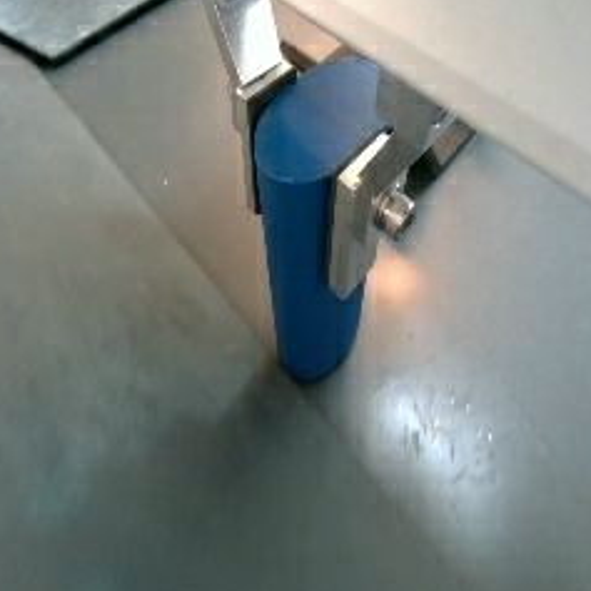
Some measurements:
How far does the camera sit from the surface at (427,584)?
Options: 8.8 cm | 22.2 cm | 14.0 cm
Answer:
14.0 cm
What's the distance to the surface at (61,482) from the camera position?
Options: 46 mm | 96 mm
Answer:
96 mm
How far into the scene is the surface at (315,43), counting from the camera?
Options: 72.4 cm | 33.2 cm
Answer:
33.2 cm
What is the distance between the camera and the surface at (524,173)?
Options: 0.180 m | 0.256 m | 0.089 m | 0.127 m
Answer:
0.256 m
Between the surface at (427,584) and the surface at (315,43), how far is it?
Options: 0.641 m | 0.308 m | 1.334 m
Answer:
0.308 m
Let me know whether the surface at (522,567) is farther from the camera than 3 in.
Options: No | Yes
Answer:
Yes
